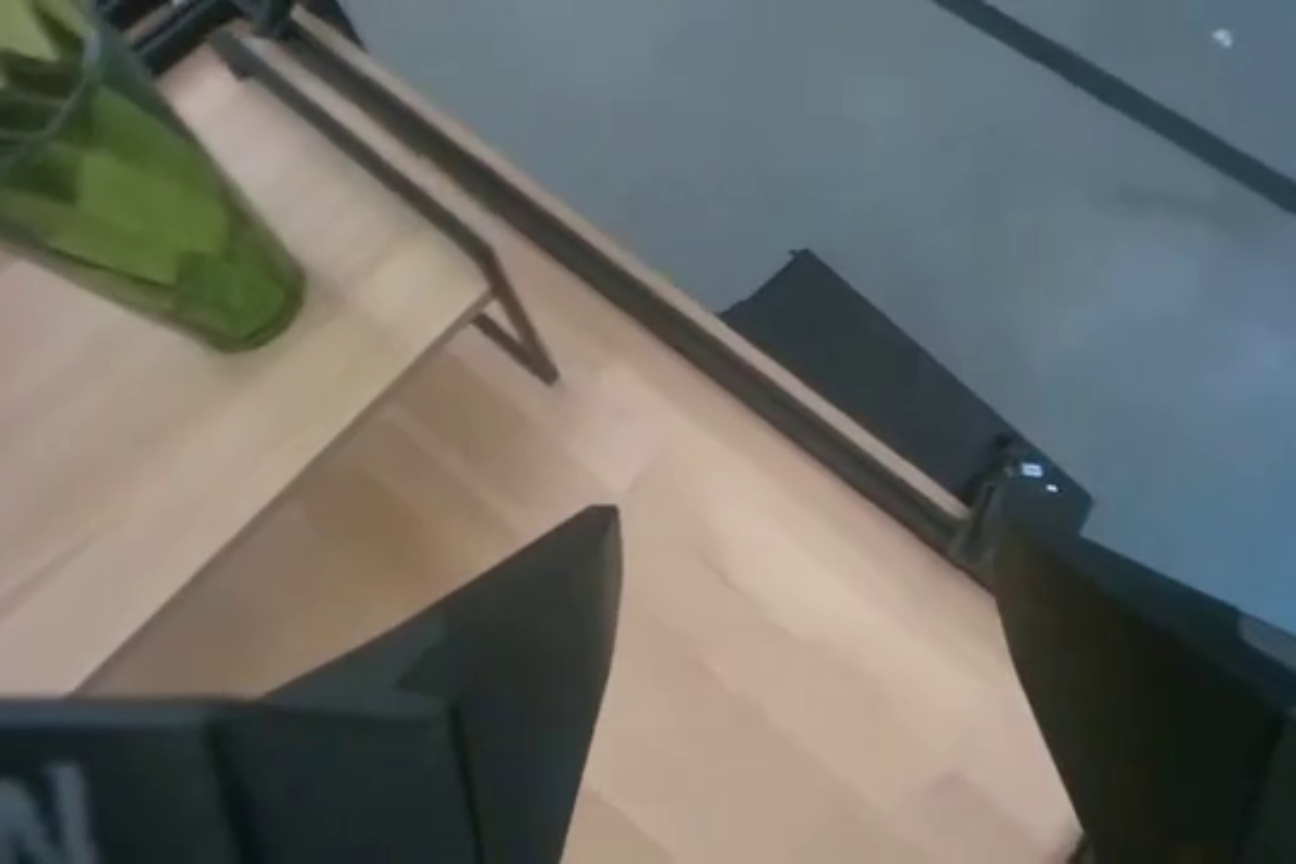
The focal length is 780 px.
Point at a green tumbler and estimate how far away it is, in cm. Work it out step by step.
Position in the image: (114, 178)
Edge pixels: (17, 247), (180, 120)
Apparent span = sqrt((180 - 17)**2 + (247 - 120)**2) = 207 px
Real span ~ 7.1 cm
Depth = focal length * real span / apparent span = 780 * 7.1 / 207 = 26.8 cm
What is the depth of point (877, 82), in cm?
160.6
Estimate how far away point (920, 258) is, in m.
1.480
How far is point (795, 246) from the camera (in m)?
1.485
